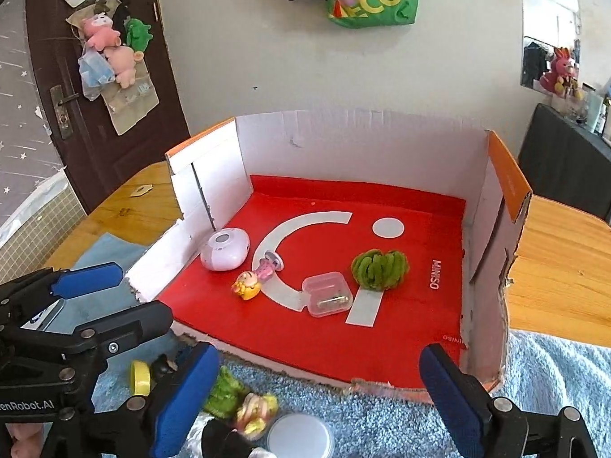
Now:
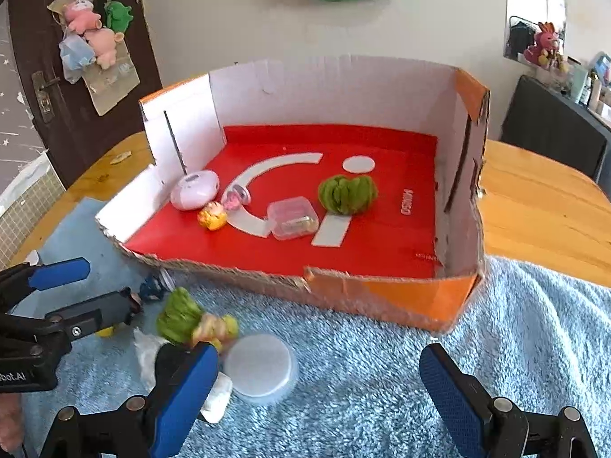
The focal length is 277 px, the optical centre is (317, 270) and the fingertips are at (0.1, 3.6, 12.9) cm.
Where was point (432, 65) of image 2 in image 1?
[465, 126]
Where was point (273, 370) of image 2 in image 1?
[312, 447]
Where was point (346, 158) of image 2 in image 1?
[375, 220]
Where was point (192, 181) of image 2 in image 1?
[223, 243]
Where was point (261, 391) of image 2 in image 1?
out of view
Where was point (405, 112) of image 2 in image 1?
[434, 172]
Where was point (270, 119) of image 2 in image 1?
[298, 172]
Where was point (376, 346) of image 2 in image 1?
[403, 423]
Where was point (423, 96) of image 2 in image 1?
[454, 157]
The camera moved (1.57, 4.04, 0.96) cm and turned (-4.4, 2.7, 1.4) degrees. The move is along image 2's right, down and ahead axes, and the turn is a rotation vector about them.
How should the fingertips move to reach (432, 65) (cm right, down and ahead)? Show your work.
In image 1: (465, 126)
Lens distortion: too large to triangulate
Depth by eye ≈ 18.4 cm
Right of the camera ≈ 10.5 cm
Down from the camera ≈ -18.7 cm
Offset = (right, down, depth) - fingertips = (10.5, -18.7, 18.4) - (0.1, 3.6, 12.9) = (10.4, -22.3, 5.5) cm
Between the fingers? no
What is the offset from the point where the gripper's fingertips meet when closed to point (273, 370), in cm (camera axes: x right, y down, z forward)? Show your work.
In image 1: (312, 447)
Lens distortion: too large to triangulate
Depth by eye ≈ 13.1 cm
Right of the camera ≈ -2.2 cm
Down from the camera ≈ 5.0 cm
Offset = (right, down, depth) - fingertips = (-2.2, 5.0, 13.1) - (0.1, 3.6, 12.9) = (-2.3, 1.4, 0.2) cm
Between the fingers? maybe
